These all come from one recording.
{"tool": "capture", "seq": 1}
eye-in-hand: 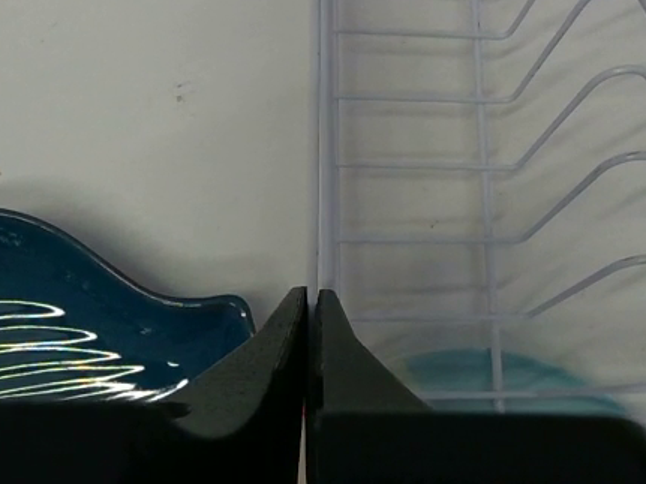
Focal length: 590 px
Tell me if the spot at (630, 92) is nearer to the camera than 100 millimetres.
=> no
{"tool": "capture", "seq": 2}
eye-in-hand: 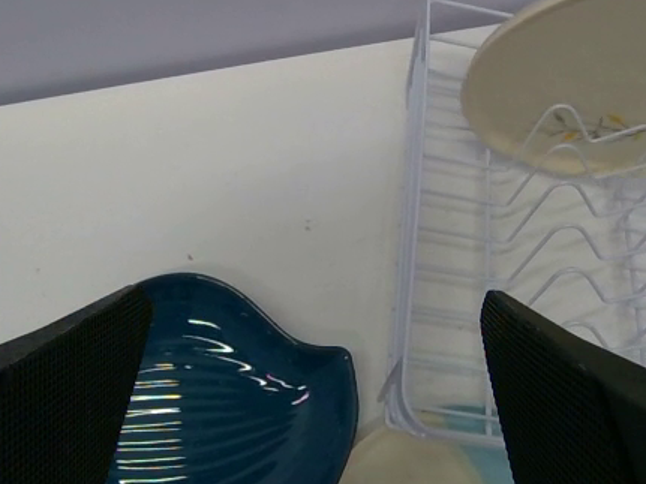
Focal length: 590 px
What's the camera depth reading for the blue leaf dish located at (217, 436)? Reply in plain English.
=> That's 328 millimetres.
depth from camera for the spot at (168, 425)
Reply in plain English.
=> Maybe 327 millimetres.
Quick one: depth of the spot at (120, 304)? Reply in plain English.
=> Depth: 134 millimetres.
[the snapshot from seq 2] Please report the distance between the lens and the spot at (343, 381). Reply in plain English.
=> 335 millimetres or so.
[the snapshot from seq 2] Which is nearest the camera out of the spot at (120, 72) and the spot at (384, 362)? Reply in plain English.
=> The spot at (384, 362) sits closer.
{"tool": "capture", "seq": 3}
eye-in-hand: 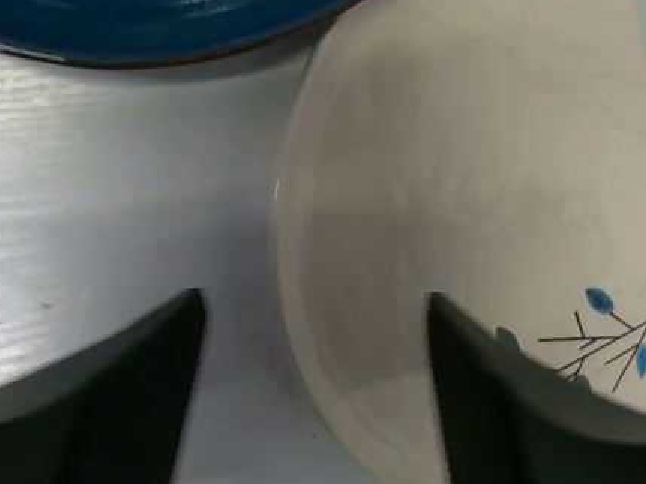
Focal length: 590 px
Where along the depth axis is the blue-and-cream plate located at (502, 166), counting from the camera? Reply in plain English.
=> About 177 millimetres from the camera.
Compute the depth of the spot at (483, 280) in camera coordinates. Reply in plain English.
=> Close to 183 millimetres.
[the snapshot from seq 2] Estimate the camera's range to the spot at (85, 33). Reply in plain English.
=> Looks like 395 millimetres.
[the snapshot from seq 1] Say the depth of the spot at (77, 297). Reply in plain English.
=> I'd estimate 212 millimetres.
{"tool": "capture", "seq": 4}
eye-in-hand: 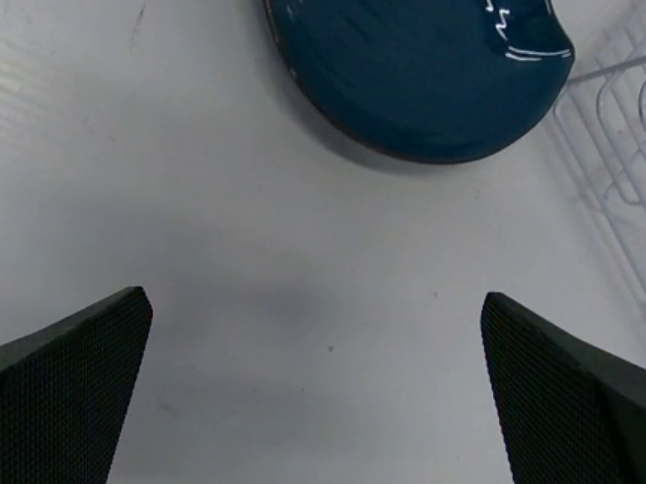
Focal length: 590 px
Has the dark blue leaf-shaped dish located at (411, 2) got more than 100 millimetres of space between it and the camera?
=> yes
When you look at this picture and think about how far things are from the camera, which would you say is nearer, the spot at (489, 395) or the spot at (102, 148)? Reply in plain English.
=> It's the spot at (102, 148).
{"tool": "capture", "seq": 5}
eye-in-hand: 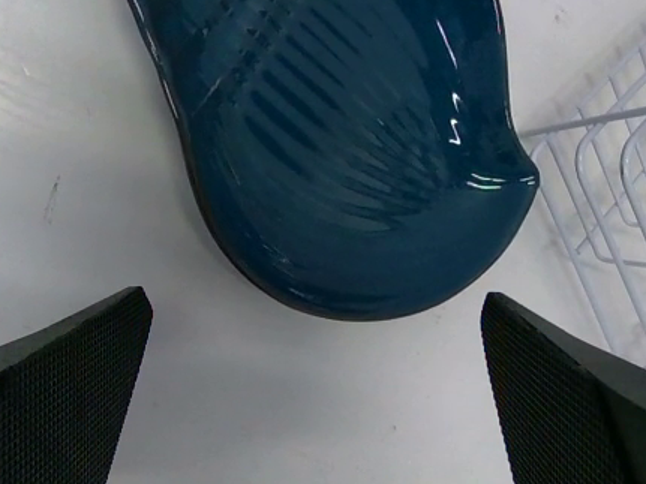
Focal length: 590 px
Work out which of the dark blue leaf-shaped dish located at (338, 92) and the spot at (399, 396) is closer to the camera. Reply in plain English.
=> Should be the dark blue leaf-shaped dish located at (338, 92).
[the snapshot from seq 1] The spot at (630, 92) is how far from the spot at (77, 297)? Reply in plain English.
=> The distance is about 254 millimetres.
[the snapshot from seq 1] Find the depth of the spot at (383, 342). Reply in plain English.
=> 242 millimetres.
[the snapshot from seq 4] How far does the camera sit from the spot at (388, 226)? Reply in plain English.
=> Around 280 millimetres.
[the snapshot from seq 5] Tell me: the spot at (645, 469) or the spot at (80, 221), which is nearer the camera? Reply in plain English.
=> That would be the spot at (645, 469).
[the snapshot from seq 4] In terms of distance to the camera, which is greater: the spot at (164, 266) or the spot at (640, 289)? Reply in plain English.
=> That's the spot at (640, 289).
